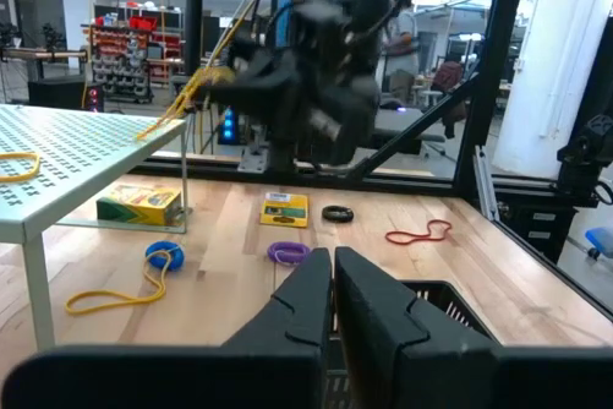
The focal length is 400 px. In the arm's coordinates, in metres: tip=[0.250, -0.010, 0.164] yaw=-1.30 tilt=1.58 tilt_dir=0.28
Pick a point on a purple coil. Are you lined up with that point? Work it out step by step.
Purple coil: at (286, 254)
Where the gripper would land, going straight down: below the image
Error right in the image ≈ -0.011 m
Error up in the image ≈ 0.351 m
Image right, in the arm's axes = (cos(yaw), sin(yaw)) = (cos(-1.30), sin(-1.30)) = (0.267, -0.964)
Image up, in the arm's axes = (-sin(yaw), cos(yaw)) = (0.964, 0.267)
Move = error right × image right + error up × image up = -0.011 × (0.267, -0.964) + 0.351 × (0.964, 0.267) = (0.335, 0.104) m
Goal = tip + move = (0.250, -0.010) + (0.335, 0.104) = (0.585, 0.094) m
Distance to move = √(0.335² + 0.104²) = 0.351 m
Lined up (within 0.02 m)? 0.351 ≥ 0.02, so no
